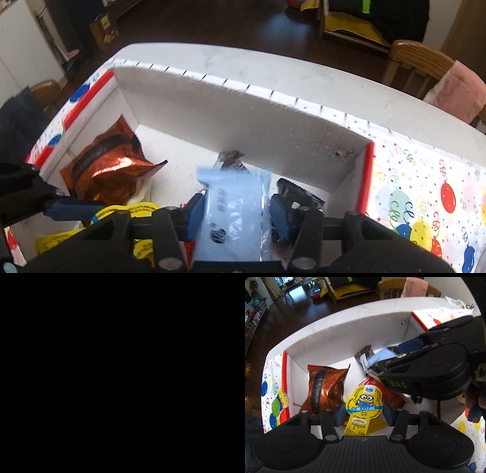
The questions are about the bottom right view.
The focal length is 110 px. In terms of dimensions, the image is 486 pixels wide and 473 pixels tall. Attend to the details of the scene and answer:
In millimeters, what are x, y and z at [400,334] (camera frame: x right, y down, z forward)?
(90, -105, 256)

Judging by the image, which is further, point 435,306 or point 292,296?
point 292,296

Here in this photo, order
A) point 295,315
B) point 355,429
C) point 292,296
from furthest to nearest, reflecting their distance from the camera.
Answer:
point 292,296, point 295,315, point 355,429

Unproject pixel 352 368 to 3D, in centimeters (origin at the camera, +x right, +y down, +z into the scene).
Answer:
(-2.7, -2.2, 26.9)

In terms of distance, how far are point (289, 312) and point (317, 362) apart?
8.202 ft

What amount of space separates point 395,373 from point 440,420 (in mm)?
55

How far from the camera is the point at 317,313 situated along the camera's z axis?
1.53 m

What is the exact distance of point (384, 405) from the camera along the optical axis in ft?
0.45

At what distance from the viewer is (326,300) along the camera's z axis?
1661mm

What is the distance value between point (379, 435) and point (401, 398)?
87 millimetres

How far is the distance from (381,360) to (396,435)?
15.4 centimetres

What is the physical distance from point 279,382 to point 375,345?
288 mm

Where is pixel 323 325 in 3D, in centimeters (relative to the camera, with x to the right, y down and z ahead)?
(-14.1, -17.8, 34.1)

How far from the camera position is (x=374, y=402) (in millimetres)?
147

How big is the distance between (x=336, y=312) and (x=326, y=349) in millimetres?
1584

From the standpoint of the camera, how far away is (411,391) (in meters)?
0.08

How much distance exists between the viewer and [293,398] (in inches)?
6.52

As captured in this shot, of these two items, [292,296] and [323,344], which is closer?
[323,344]

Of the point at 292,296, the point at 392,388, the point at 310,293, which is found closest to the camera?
the point at 392,388

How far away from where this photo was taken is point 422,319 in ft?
1.08

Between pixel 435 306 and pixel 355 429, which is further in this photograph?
pixel 435 306

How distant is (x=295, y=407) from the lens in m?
0.16

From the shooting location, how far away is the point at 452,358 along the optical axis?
55 mm
